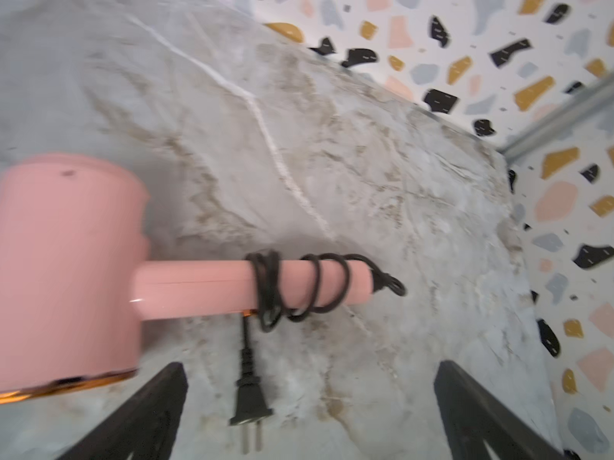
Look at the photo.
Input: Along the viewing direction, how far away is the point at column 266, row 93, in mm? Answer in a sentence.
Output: The distance from the camera to the point at column 266, row 93 is 298 mm.
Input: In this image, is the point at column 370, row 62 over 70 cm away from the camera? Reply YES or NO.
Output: NO
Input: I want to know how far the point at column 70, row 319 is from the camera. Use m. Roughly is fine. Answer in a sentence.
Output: The point at column 70, row 319 is at a depth of 0.12 m.
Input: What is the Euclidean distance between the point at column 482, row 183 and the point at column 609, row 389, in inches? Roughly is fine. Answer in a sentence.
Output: The actual distance between the point at column 482, row 183 and the point at column 609, row 389 is close to 11 in.
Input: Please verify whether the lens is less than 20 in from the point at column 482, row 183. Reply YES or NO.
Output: YES
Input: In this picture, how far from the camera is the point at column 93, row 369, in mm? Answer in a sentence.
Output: Seen from the camera, the point at column 93, row 369 lies at a depth of 117 mm.
